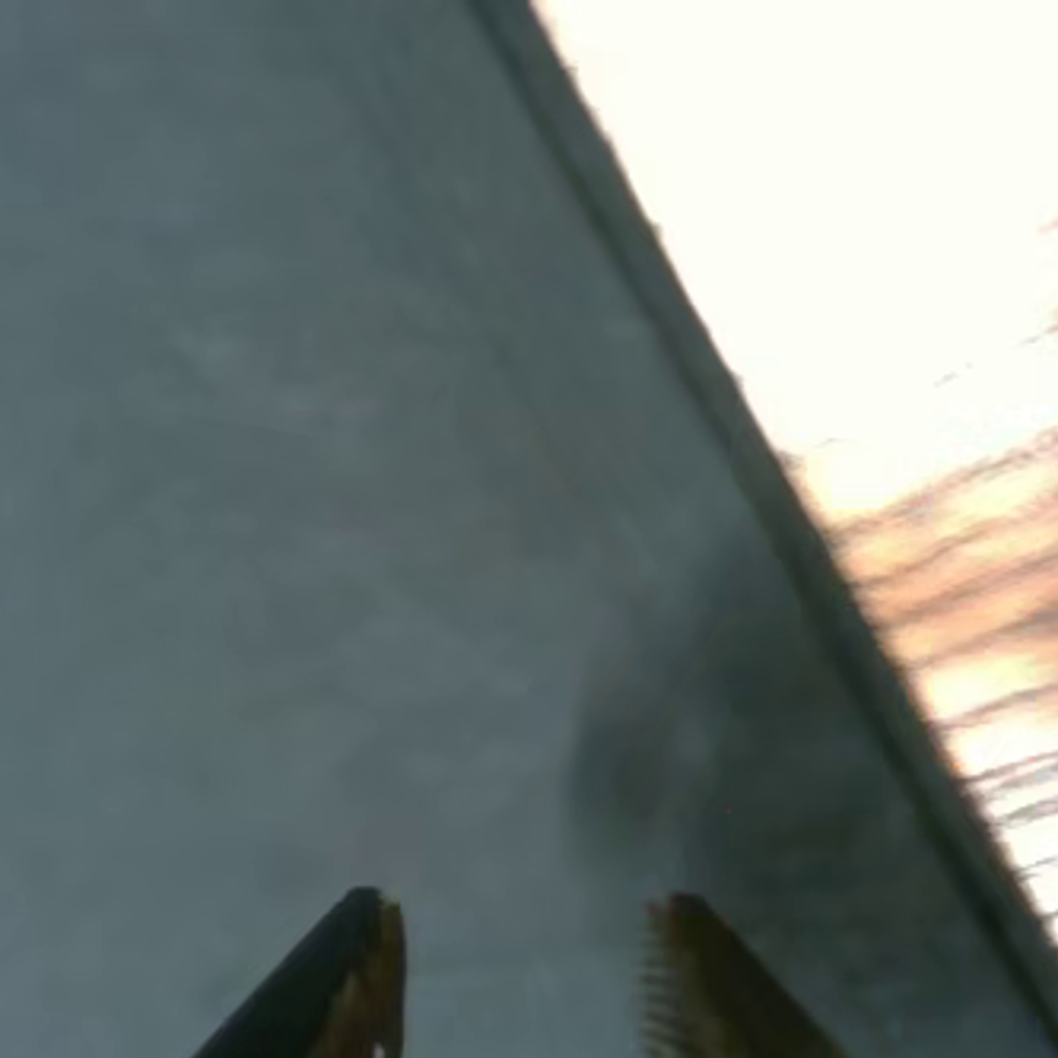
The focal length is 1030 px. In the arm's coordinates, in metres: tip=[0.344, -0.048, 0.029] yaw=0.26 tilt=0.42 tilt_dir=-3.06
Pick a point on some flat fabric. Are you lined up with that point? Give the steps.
Flat fabric: pixel (84, 478)
Going straight down, the gripper lands at: (636, 762)
Gap right in the image ~ -0.084 m
Gap up in the image ~ 0.026 m
Image right, in the arm's axes = (cos(yaw), sin(yaw)) = (cos(0.26), sin(0.26)) = (0.966, 0.257)
Image up, in the arm's axes = (-sin(yaw), cos(yaw)) = (-0.257, 0.966)
Move = gap right * image right + gap up * image up = -0.084 * (0.966, 0.257) + 0.026 * (-0.257, 0.966) = (-0.088, 0.004) m
Target = tip + move = (0.344, -0.048) + (-0.088, 0.004) = (0.256, -0.044) m
Distance to move = sqrt((-0.088)**2 + 0.004**2) = 0.088 m
Lined up (within 0.02 m)? 0.088 >= 0.02, so no
